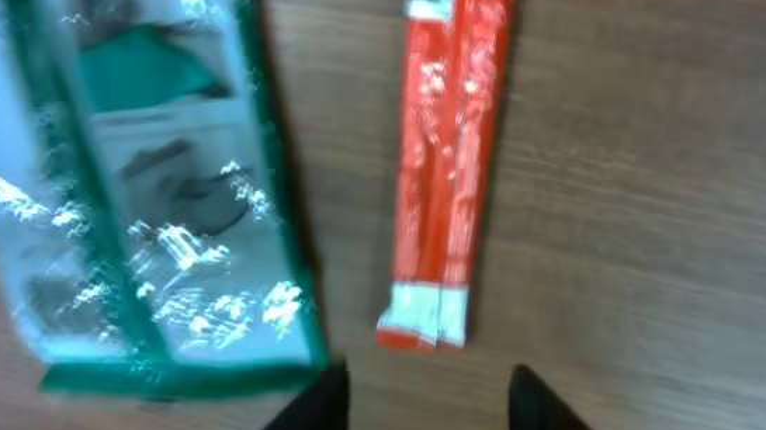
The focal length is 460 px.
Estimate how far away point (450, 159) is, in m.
0.14
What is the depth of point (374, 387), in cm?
19.1
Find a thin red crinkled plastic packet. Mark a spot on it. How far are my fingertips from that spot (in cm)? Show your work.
Where the fingertips would meet: pixel (427, 385), depth ≈ 9.5 cm
Thin red crinkled plastic packet: pixel (463, 0), depth ≈ 12.5 cm
Forward = object depth - fingertip depth = 12.5 - 9.5 = 3.0 cm
Right of the fingertips ≈ 1.0 cm
Down from the fingertips ≈ -9.5 cm
Total distance = √(forward² + right² + down²) = √(3.0² + 1.0² + (-9.5)²) = 10.0 cm
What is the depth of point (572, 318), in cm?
16.3
